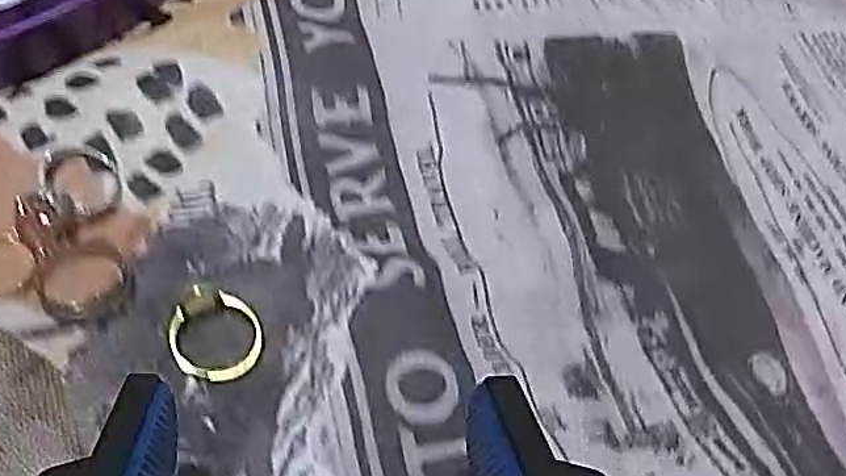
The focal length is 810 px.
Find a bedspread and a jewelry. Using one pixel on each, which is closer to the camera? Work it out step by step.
Bedspread: at (574, 51), depth ≈ 23.8 cm
Jewelry: at (202, 301), depth ≈ 17.0 cm
Compare the depths: 17.0 < 23.8
Closer to the camera: jewelry
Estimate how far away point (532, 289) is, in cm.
18.6
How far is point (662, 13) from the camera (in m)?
0.257
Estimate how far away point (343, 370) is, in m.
0.159
